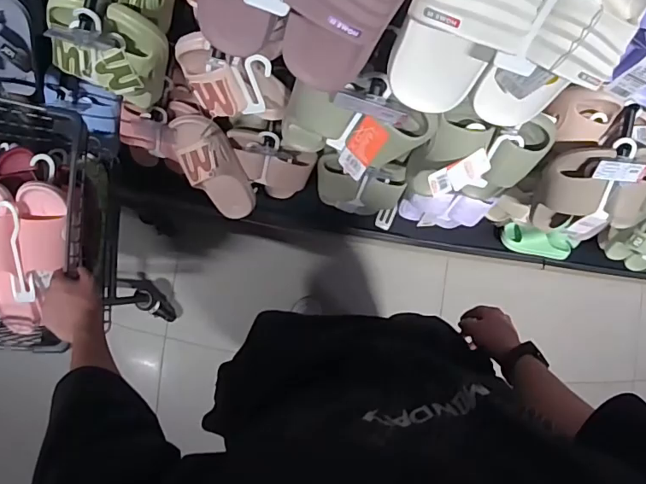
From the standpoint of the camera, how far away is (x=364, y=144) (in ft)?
2.384

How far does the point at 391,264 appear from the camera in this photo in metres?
1.536

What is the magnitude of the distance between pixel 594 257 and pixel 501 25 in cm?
132.5

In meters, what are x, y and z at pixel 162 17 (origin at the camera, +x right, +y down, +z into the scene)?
(-0.258, -0.330, 0.726)

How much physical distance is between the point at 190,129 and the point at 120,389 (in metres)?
0.610

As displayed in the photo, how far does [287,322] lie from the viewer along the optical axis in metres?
0.704

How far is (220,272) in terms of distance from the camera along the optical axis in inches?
56.15

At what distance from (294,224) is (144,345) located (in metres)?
0.576

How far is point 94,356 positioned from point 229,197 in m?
0.552

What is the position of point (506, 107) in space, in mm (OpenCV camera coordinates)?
(194, -141, 516)

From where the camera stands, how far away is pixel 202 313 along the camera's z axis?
1.404 metres

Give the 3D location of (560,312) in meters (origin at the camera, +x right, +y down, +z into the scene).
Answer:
(0.783, 0.264, 1.627)

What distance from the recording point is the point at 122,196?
50.38 inches

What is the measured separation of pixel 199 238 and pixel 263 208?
22.8 centimetres

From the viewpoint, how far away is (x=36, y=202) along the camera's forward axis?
0.714m

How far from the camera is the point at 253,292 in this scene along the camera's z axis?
1.436 metres

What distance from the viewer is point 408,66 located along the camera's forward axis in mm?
471
